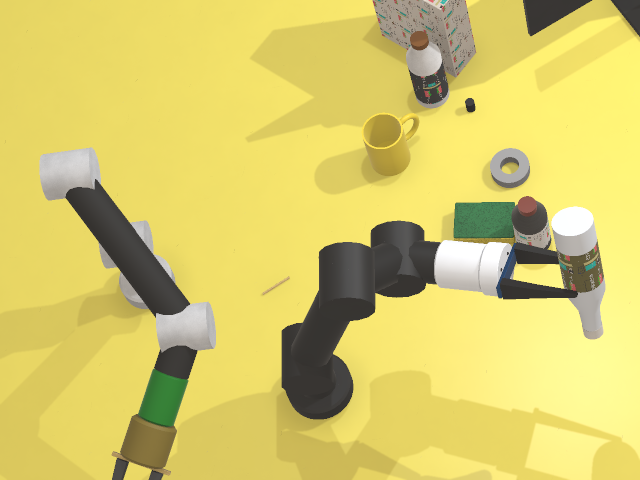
Along the viewing axis, the mug located at (388, 142) lies beyond the bottle located at (581, 265) by 0.60 m.
The z-distance from the camera to the spot at (433, 58) is 3.59 m.
In this image, the depth of the spot at (161, 368) is roughly 3.16 m.
Checking the spot at (376, 146) against the spot at (102, 242), the farther from the camera turns out to be the spot at (376, 146).
In camera coordinates, the spot at (302, 37) has a depth of 3.82 m.
The mug located at (388, 142) and the bottle located at (581, 265) sit about 0.69 m from each other.
